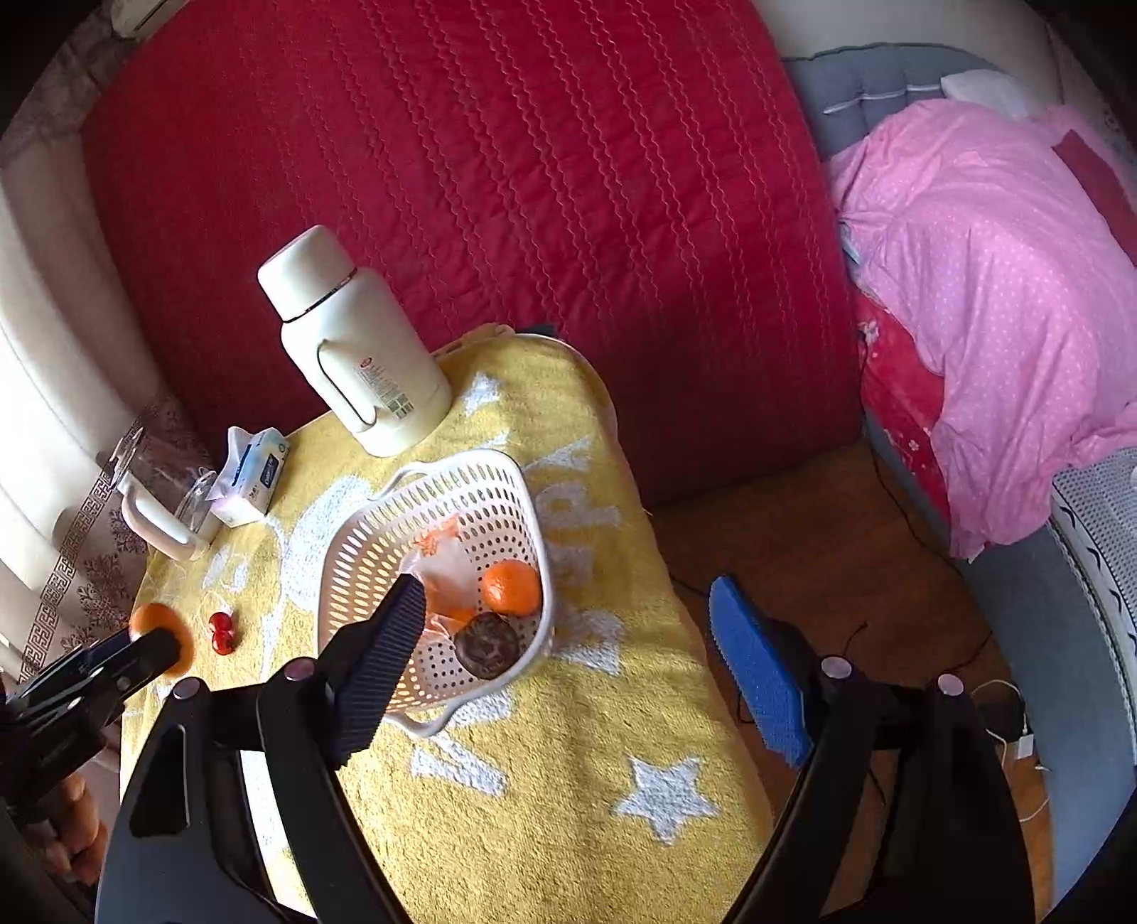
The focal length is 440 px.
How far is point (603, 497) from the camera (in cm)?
33.3
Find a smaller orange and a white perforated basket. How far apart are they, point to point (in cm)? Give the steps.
Smaller orange: pixel (511, 585), depth ≈ 25.8 cm
White perforated basket: pixel (480, 485), depth ≈ 30.3 cm
Gap across the image ≈ 6.5 cm
Depth gap = 30.3 - 25.8 = 4.5 cm
Straight-line distance = √(gap across the image² + depth gap²) = √(6.5² + 4.5²) = 7.9 cm
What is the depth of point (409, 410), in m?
0.428
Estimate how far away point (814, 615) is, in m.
0.808
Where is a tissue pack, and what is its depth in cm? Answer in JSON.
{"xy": [246, 482], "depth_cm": 45.0}
